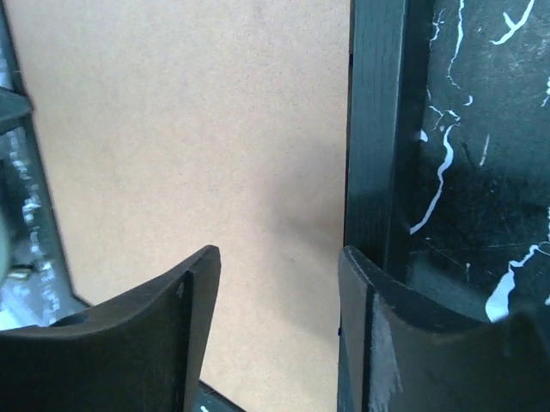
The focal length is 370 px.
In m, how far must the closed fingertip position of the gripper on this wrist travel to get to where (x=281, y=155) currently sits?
0.048

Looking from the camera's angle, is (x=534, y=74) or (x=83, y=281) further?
(x=83, y=281)

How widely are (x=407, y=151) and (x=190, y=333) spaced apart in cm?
9.9

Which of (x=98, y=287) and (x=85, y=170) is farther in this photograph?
(x=98, y=287)

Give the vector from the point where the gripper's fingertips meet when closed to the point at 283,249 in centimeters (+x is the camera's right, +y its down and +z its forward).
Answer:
(0.3, 0.2, 3.6)

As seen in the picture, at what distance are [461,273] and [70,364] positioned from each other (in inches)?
5.58

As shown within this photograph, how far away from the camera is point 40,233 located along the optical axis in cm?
46.6

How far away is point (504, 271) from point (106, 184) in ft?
0.852

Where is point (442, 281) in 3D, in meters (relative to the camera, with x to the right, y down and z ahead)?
(0.071, 0.032, 0.154)

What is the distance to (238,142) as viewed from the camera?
185 millimetres

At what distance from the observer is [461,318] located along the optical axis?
2.85 inches

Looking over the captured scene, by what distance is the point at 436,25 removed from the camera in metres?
0.129

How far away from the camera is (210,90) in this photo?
7.38 inches

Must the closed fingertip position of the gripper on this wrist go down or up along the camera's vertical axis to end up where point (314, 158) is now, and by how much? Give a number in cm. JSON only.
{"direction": "up", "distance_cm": 4.0}

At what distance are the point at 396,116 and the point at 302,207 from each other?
0.062m

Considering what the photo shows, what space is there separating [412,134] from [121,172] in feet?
0.654

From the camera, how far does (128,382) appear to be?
7.0cm

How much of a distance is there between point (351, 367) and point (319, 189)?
0.076 meters

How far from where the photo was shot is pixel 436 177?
0.472 feet

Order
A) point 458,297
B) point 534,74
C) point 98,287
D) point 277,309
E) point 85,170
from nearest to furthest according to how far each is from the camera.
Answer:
point 534,74
point 458,297
point 277,309
point 85,170
point 98,287

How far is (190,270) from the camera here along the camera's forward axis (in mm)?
112

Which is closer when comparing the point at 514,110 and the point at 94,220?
the point at 514,110

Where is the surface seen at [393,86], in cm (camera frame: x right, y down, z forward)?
(4.0, -4.1, 12.5)

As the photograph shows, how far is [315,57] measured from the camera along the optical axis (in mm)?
148

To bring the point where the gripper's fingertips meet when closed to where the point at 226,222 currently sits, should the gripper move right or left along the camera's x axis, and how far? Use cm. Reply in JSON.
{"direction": "left", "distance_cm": 2.7}

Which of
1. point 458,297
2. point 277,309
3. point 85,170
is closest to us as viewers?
point 458,297

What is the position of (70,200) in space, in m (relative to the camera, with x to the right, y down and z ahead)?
(-0.176, -0.005, 0.330)
